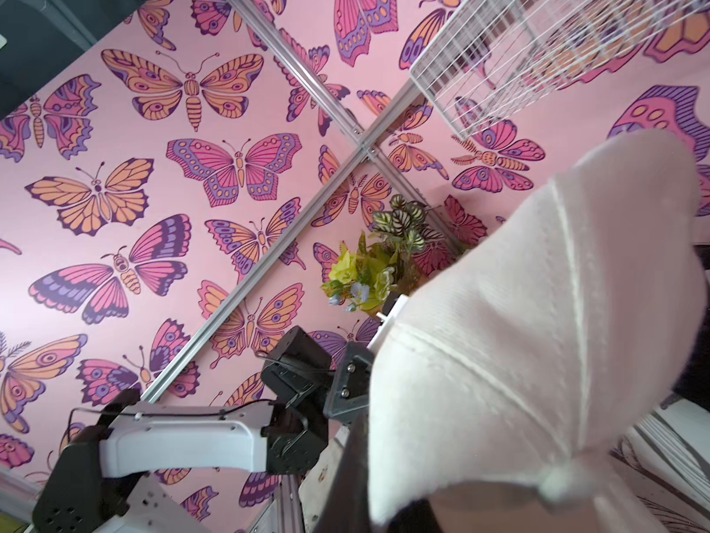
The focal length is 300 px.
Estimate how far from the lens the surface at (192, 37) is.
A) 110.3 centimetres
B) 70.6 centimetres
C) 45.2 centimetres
B
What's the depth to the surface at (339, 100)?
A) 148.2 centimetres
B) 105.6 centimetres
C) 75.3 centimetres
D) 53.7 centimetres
C
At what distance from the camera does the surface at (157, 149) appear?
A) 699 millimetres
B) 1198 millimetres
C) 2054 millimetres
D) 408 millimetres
A
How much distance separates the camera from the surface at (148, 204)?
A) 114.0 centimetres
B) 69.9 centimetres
B
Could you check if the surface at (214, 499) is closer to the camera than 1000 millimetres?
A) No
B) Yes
B
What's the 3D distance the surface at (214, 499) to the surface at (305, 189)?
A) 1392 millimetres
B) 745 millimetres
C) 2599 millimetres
B
